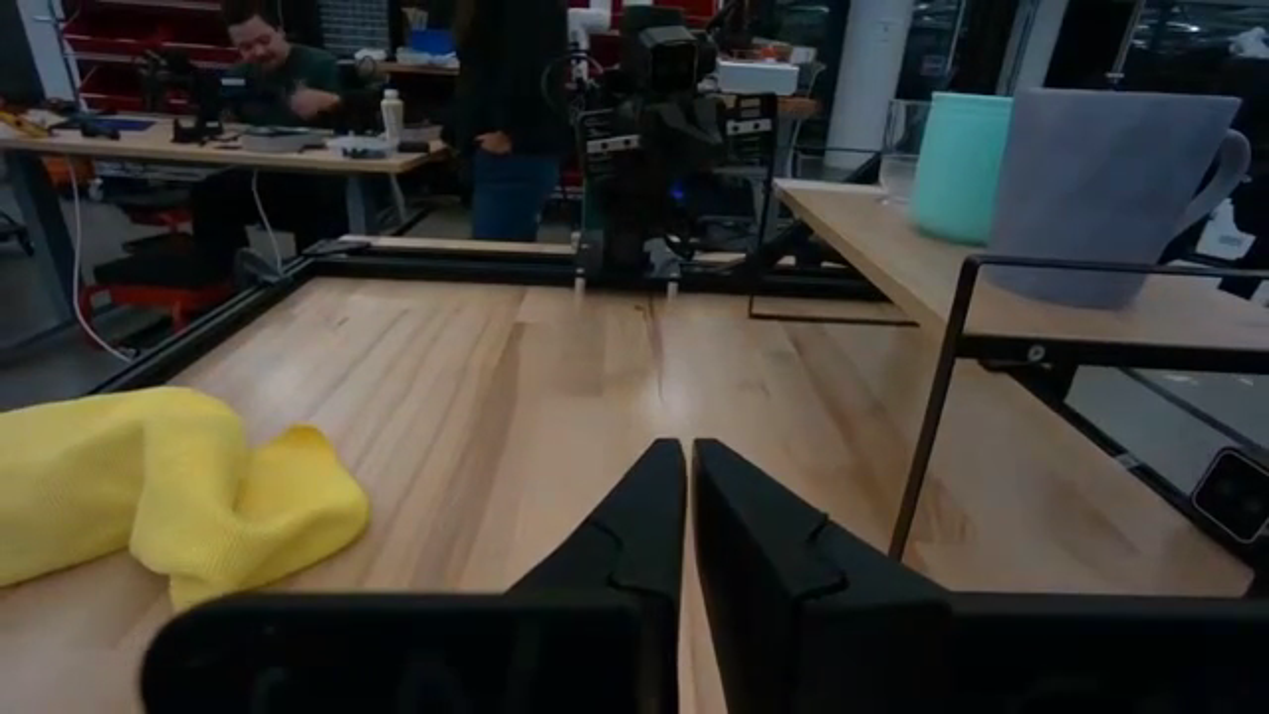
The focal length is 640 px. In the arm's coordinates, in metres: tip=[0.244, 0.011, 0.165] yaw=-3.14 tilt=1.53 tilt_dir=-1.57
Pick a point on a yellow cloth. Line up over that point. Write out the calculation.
Yellow cloth: at (133, 473)
Where the gripper would land: below the image
Gap right in the image ≈ -0.266 m
Gap up in the image ≈ 0.186 m
Image right, in the arm's axes = (cos(yaw), sin(yaw)) = (cos(-3.14), sin(-3.14)) = (-1.000, -0.002)
Image up, in the arm's axes = (-sin(yaw), cos(yaw)) = (0.002, -1.000)
Move = gap right × image right + gap up × image up = -0.266 × (-1.000, -0.002) + 0.186 × (0.002, -1.000) = (0.266, -0.185) m
Target = tip + move = (0.244, 0.011) + (0.266, -0.185) = (0.510, -0.174) m
Length of the move = √(0.266² + (-0.185)²) = 0.324 m
Lined up to begin with (within 0.02 m)? 0.324 ≥ 0.02, so no
